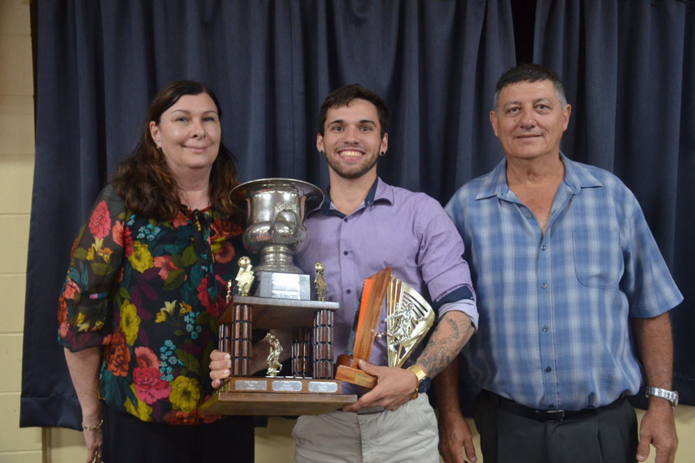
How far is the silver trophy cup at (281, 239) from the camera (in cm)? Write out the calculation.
Edge pixels: (277, 178), (277, 298)
Physical size ~ 31.2 cm
Size in pixels = 298 - 178 = 120 px
Focal length ~ 610 px
Depth = focal length * physical size / size in pixels = 610 * 31.2 / 120 = 158.6 cm
